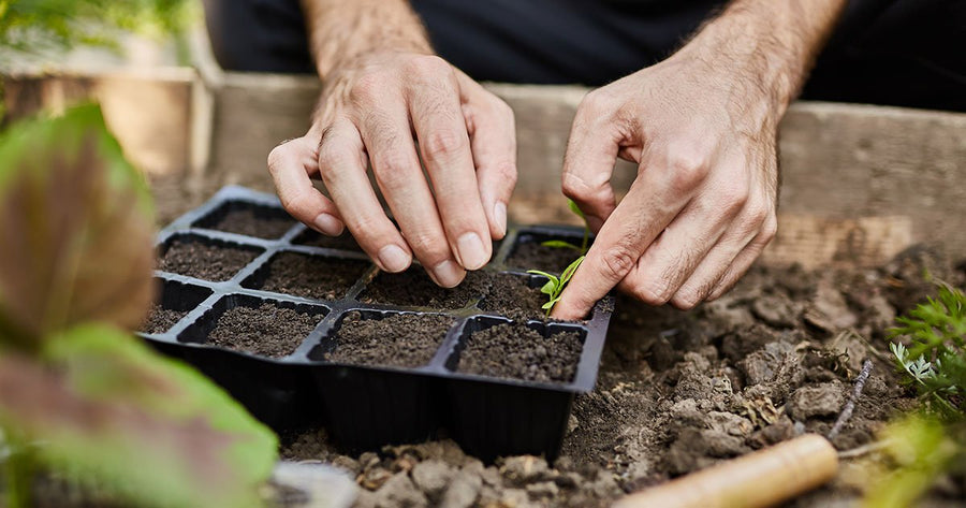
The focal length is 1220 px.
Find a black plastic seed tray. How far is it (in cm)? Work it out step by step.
Pixel: (360, 387)
Edges: (157, 277), (569, 406)
Span in pixels = √((569 − 157)² + (406 − 277)²) = 432 px
Actual span ≈ 17.0 cm
Distance = focal length × actual span ÷ span in pixels = 1220 × 17.0 ÷ 432 = 48.0 cm
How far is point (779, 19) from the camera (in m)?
0.619
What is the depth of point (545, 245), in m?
0.601
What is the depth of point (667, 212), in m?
0.499
